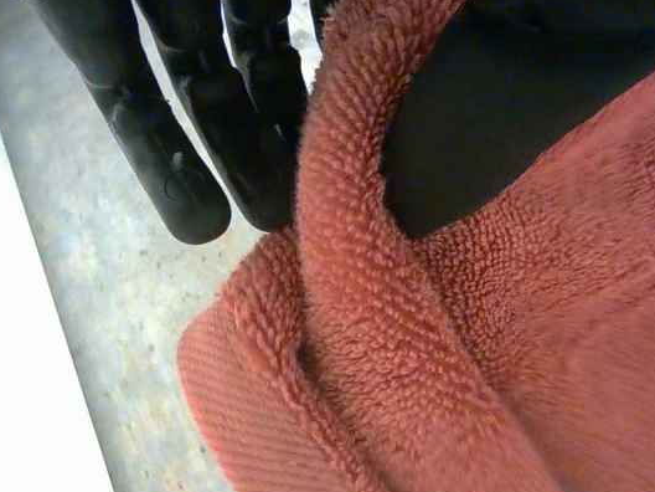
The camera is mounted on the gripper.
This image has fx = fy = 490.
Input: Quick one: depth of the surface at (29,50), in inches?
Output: 36.9in
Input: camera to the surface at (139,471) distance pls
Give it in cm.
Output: 62.9cm
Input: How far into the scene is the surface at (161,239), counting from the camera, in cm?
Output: 73.3cm
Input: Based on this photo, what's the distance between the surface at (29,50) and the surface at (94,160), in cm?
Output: 33.7cm
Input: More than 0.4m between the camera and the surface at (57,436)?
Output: yes
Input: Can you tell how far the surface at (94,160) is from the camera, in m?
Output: 0.809m
